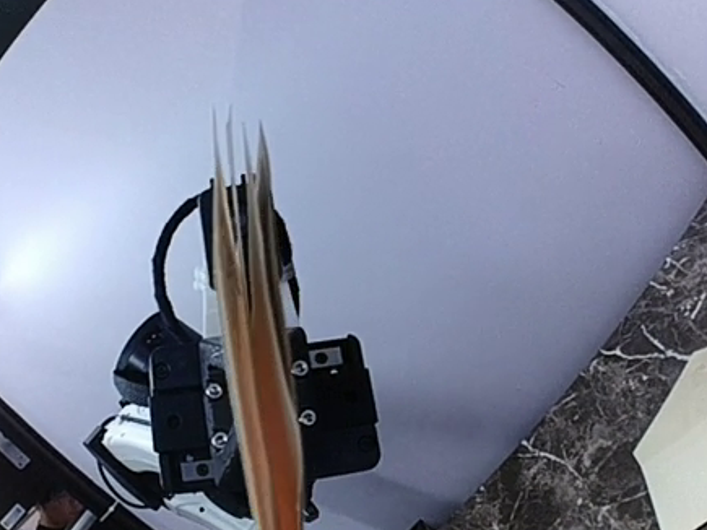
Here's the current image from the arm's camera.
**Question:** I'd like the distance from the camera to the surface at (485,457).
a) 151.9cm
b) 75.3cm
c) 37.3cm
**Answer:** b

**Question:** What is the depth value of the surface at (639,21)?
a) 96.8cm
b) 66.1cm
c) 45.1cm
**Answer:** b

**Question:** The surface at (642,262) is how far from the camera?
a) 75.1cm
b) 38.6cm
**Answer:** a

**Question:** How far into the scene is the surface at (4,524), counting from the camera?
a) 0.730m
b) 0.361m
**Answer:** a

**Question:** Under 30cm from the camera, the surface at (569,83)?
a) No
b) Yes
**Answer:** a

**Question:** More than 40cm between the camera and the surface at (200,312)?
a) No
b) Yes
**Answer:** b

